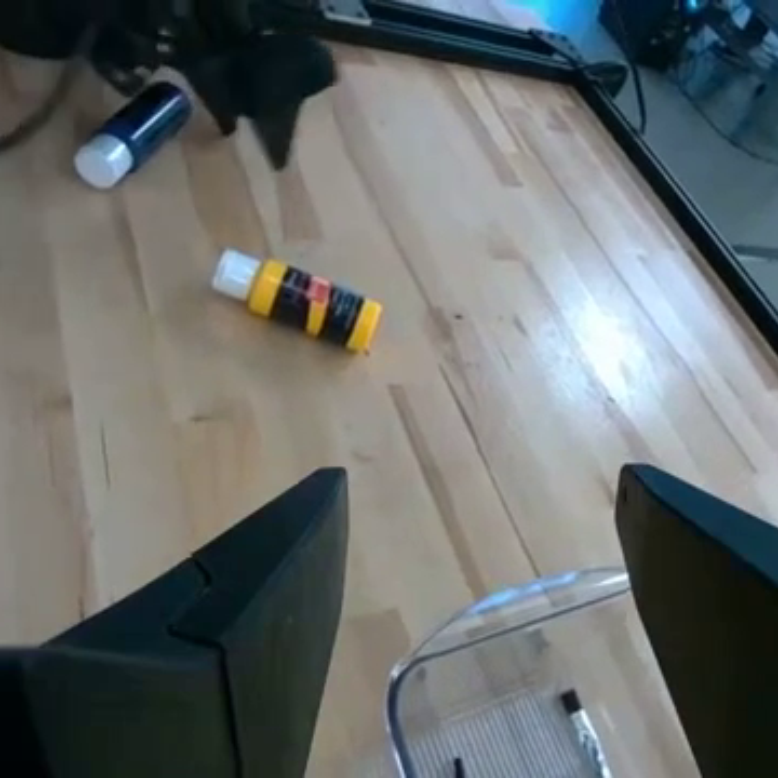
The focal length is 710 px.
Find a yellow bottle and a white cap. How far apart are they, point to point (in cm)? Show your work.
Yellow bottle: at (290, 294), depth ≈ 42.0 cm
White cap: at (102, 161), depth ≈ 43.6 cm
Gap in the image plane ≈ 14.8 cm
Depth gap = 43.6 − 42.0 = 1.6 cm
Straight-line distance = √(gap in the image plane² + depth gap²) = √(14.8² + 1.6²) = 14.9 cm
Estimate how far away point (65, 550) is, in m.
0.312
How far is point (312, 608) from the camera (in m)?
0.085
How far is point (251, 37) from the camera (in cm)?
43.5
